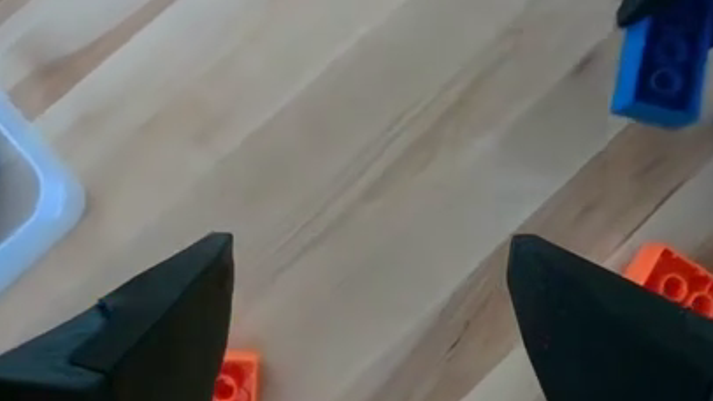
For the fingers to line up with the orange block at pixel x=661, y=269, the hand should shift 154 millimetres to the right.
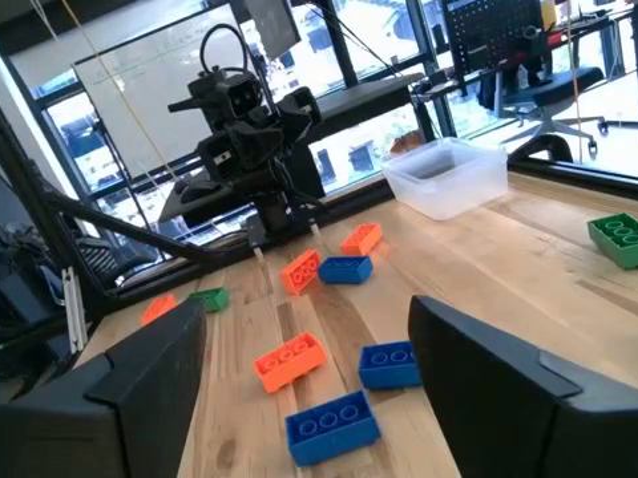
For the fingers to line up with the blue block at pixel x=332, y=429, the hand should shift 33 millimetres to the right.
